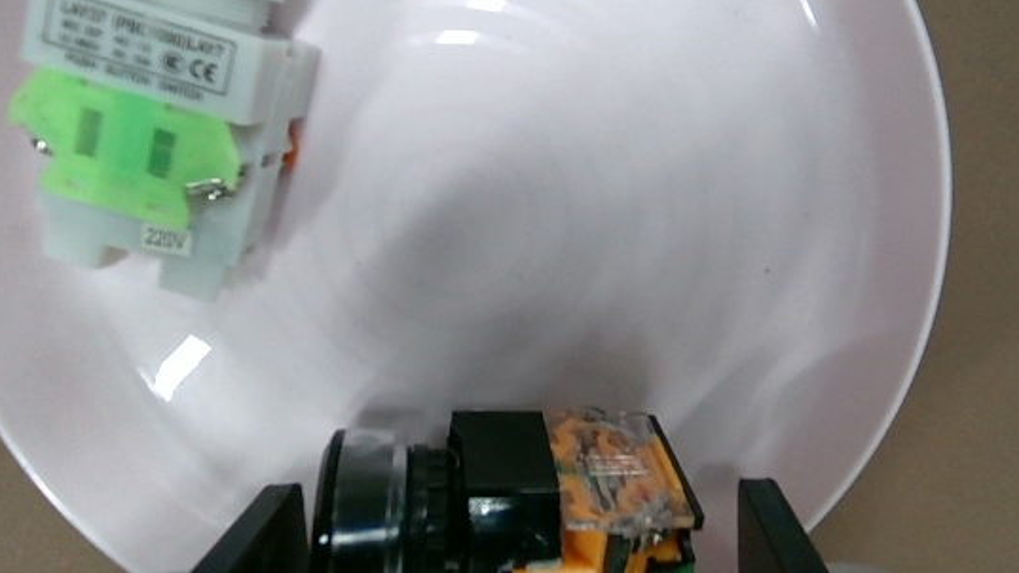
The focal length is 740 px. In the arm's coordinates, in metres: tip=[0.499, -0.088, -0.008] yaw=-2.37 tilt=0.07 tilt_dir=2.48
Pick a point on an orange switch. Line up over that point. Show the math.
Orange switch: pixel (511, 537)
Going straight down, the gripper lands at: (521, 494)
Error right in the image: about 0.000 m
Error up in the image: about 0.013 m (measured in the arm's xy plane; from this camera angle, the point appears below the landing spot)
Image right, in the arm's axes = (cos(yaw), sin(yaw)) = (cos(-2.37), sin(-2.37)) = (-0.717, -0.697)
Image up, in the arm's axes = (-sin(yaw), cos(yaw)) = (0.697, -0.717)
Move = error right * image right + error up * image up = 0.000 * (-0.717, -0.697) + 0.013 * (0.697, -0.717) = (0.009, -0.009) m
New position = tip + move = (0.499, -0.088) + (0.009, -0.009) = (0.508, -0.097) m
Distance to move = sqrt(0.009^2 + (-0.009)^2) = 0.013 m
Lined up before the move (within 0.02 m)? 0.013 < 0.02, so yes
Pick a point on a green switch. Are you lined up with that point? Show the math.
Green switch: pixel (169, 54)
Going straight down, the gripper lands at: (521, 494)
Error right in the image: about -0.055 m
Error up in the image: about 0.095 m
Image right, in the arm's axes = (cos(yaw), sin(yaw)) = (cos(-2.37), sin(-2.37)) = (-0.717, -0.697)
Image up, in the arm's axes = (-sin(yaw), cos(yaw)) = (0.697, -0.717)
Move = error right * image right + error up * image up = -0.055 * (-0.717, -0.697) + 0.095 * (0.697, -0.717) = (0.106, -0.030) m
New position = tip + move = (0.499, -0.088) + (0.106, -0.030) = (0.605, -0.118) m
Distance to move = sqrt(0.106^2 + (-0.030)^2) = 0.110 m
Lined up (within 0.02 m)? 0.110 >= 0.02, so no
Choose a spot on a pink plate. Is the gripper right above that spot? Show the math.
Pink plate: pixel (585, 148)
Going straight down, the gripper lands at: (521, 494)
Error right in the image: about 0.015 m
Error up in the image: about 0.077 m
Image right, in the arm's axes = (cos(yaw), sin(yaw)) = (cos(-2.37), sin(-2.37)) = (-0.717, -0.697)
Image up, in the arm's axes = (-sin(yaw), cos(yaw)) = (0.697, -0.717)
Move = error right * image right + error up * image up = 0.015 * (-0.717, -0.697) + 0.077 * (0.697, -0.717) = (0.043, -0.066) m
New position = tip + move = (0.499, -0.088) + (0.043, -0.066) = (0.542, -0.154) m
Distance to move = sqrt(0.043^2 + (-0.066)^2) = 0.079 m
Lined up (within 0.02 m)? 0.079 >= 0.02, so no
